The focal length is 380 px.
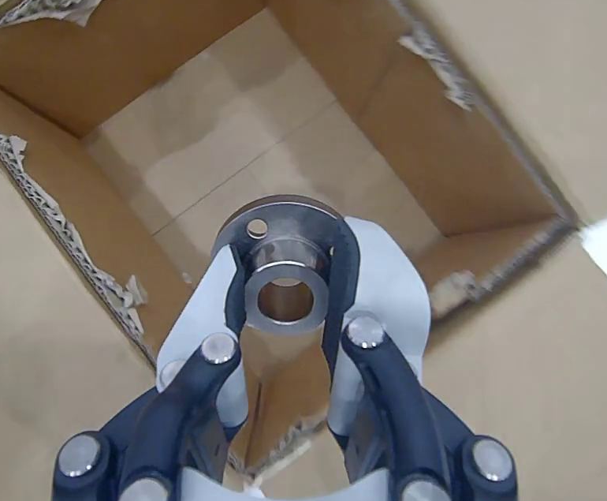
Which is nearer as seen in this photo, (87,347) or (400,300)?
(400,300)

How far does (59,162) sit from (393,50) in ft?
0.813

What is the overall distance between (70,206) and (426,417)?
243 mm

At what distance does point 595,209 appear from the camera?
210mm

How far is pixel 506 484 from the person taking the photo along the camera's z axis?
2.82 inches

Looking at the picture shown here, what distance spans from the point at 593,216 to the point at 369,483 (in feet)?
0.704

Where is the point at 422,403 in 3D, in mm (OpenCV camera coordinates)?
(24, 32, 77)

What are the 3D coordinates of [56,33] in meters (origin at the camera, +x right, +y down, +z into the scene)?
(-0.166, -0.143, 0.244)

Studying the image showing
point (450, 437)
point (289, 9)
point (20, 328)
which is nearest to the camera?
point (450, 437)

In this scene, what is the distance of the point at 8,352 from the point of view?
195 millimetres

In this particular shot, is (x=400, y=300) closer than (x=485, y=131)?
Yes

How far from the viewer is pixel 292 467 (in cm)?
21.7

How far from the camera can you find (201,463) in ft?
0.267

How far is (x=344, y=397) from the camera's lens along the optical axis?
0.090 m

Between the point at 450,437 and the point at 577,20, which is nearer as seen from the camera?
the point at 450,437

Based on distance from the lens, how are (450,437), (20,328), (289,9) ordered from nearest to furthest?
(450,437), (20,328), (289,9)

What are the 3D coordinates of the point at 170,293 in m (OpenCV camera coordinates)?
(-0.104, 0.039, 0.300)

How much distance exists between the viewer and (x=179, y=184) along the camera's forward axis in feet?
1.214

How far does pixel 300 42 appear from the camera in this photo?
362 mm

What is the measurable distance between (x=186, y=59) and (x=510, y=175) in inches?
12.39

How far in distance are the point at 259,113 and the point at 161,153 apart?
0.104 m

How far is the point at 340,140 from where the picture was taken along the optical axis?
15.05 inches

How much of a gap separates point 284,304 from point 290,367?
247mm
